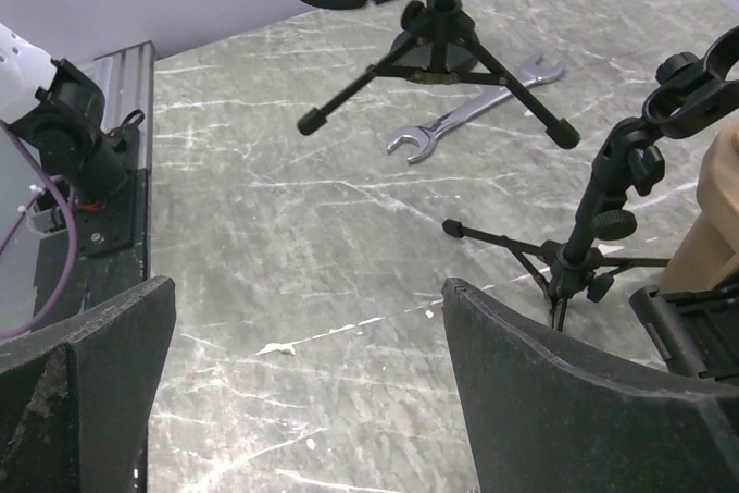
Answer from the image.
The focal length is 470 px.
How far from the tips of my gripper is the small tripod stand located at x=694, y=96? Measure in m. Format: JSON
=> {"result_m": 0.197}
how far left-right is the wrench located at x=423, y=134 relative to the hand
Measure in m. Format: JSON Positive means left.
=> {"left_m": -0.112}
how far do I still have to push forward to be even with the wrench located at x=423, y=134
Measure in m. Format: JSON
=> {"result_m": 0.329}
